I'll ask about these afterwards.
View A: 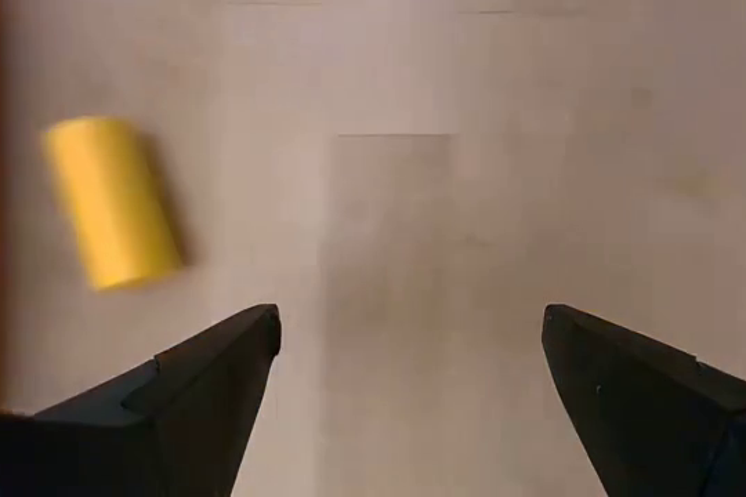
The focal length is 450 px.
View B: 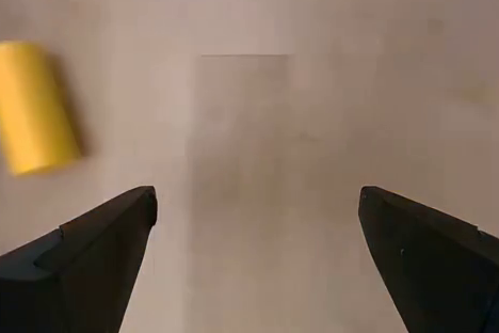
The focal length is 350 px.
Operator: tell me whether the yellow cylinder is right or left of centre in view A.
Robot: left
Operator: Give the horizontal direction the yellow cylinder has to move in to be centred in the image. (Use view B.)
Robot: right
